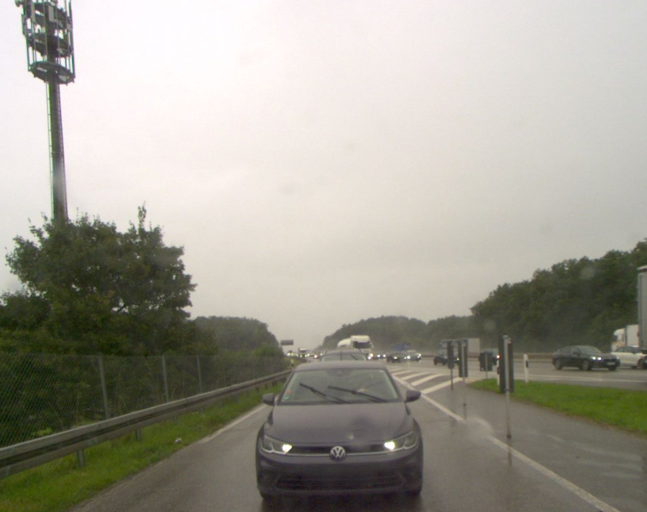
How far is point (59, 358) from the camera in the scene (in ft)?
45.1

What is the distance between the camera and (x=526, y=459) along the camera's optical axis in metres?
6.94

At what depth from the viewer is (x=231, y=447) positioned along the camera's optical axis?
904 cm

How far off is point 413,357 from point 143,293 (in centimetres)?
6044

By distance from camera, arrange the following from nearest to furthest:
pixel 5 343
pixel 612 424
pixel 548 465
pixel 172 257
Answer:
pixel 548 465 < pixel 612 424 < pixel 5 343 < pixel 172 257

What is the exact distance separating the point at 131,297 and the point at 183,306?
1.72 metres

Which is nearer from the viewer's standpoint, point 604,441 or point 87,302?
point 604,441

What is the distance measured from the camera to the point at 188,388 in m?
15.6

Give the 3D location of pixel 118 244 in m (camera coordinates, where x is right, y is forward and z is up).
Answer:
(-6.80, 17.50, 0.26)

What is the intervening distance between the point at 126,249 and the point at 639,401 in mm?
15875

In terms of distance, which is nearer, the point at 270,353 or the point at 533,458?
the point at 533,458

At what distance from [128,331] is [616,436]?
44.5ft

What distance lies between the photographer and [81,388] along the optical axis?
44.4 ft

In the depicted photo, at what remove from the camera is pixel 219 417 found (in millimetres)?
13011

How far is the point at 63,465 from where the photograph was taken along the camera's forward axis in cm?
607

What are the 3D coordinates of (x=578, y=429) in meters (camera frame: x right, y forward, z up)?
(4.89, 8.96, -3.29)

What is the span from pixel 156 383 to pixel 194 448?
633 centimetres

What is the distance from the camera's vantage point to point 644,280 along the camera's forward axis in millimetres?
17276

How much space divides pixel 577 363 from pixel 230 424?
22568 mm

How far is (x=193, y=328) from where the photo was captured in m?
17.4

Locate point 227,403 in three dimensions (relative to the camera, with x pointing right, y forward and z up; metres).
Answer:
(-3.30, 16.80, -5.07)

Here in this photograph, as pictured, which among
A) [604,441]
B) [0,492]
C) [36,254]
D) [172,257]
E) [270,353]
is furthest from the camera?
[270,353]

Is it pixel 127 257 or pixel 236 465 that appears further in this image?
pixel 127 257
